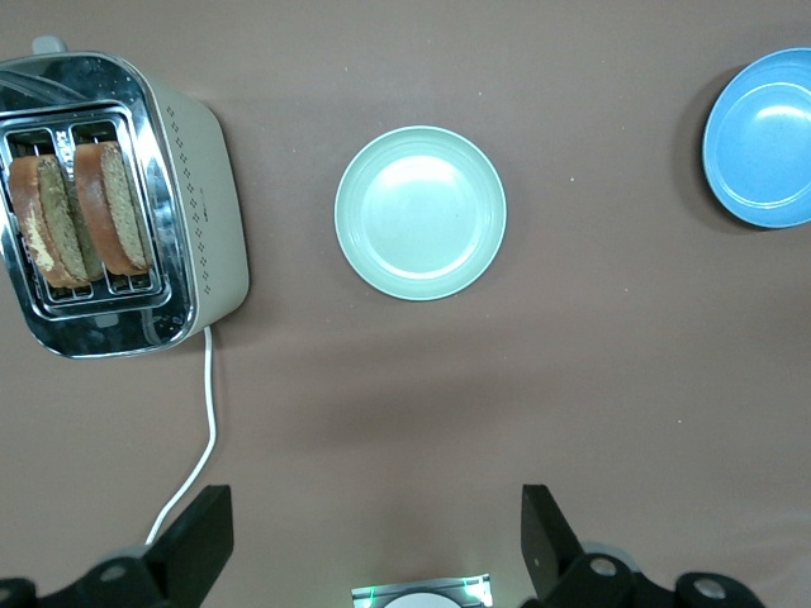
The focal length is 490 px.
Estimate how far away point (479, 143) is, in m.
0.58
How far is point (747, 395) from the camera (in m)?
0.65
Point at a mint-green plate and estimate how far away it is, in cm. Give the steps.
Location: (421, 203)
Opposite edges: (420, 126), (420, 299)
Span in pixels = 299 - 126 = 173 px
Physical span ≈ 19.9 cm
Depth = focal length * physical span / span in pixels = 490 * 19.9 / 173 = 56.4 cm
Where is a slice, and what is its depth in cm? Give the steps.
Location: (114, 221)
Opposite edges: (89, 143), (130, 274)
Span in pixels = sqrt((130 - 89)^2 + (274 - 143)^2) = 137 px
Physical span ≈ 10.2 cm
Depth = focal length * physical span / span in pixels = 490 * 10.2 / 137 = 36.5 cm
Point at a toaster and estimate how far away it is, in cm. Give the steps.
Location: (66, 100)
Opposite edges: (101, 54), (134, 353)
Span in pixels = sqrt((134 - 101)^2 + (353 - 54)^2) = 301 px
Physical span ≈ 24.5 cm
Depth = focal length * physical span / span in pixels = 490 * 24.5 / 301 = 39.9 cm
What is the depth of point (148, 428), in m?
0.63
